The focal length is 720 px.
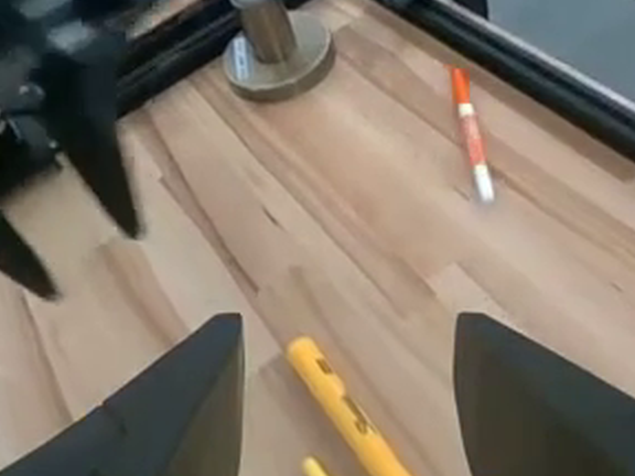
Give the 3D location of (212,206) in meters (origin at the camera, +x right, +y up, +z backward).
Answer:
(-0.080, 0.024, -0.540)

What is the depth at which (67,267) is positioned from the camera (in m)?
0.54

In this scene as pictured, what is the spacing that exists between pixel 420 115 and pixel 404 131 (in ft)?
0.06

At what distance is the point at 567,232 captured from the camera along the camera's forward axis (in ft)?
1.47

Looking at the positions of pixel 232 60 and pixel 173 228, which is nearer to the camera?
pixel 173 228

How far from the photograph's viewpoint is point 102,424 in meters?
0.07

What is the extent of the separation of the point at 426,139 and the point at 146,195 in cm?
22.4

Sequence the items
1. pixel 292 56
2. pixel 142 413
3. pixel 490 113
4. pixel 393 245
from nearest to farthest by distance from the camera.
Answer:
pixel 142 413 → pixel 393 245 → pixel 490 113 → pixel 292 56

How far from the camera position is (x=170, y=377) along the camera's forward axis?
8.0 centimetres

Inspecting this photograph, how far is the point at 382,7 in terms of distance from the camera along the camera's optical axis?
0.64 meters

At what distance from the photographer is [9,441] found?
455 millimetres

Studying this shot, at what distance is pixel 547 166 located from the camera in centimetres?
48.2

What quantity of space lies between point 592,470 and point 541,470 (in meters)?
0.01

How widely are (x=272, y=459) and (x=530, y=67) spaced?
335 mm

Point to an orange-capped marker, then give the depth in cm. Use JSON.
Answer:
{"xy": [472, 135], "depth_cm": 51.1}

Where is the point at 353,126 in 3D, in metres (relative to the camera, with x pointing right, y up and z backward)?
(0.027, 0.086, -0.553)

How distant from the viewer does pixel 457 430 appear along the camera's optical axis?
1.273 ft

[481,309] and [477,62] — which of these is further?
[477,62]
